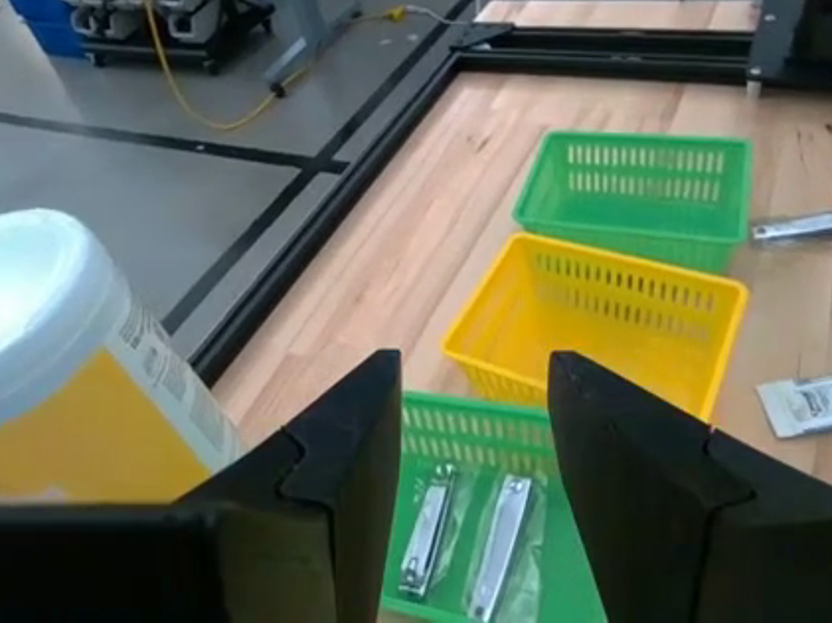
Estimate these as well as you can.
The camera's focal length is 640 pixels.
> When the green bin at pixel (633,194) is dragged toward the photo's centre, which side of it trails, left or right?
right
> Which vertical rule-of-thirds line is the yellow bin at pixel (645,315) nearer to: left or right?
right
